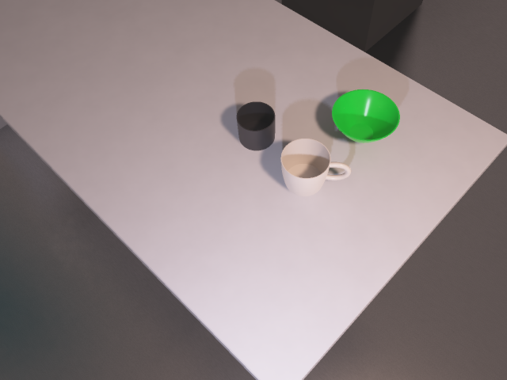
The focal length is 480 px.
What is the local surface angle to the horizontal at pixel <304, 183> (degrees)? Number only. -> 87
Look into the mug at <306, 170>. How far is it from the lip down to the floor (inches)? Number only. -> 2.7
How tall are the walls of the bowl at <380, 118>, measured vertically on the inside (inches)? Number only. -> 2.2
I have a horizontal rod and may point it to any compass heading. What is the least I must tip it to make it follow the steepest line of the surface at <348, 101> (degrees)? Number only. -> 59
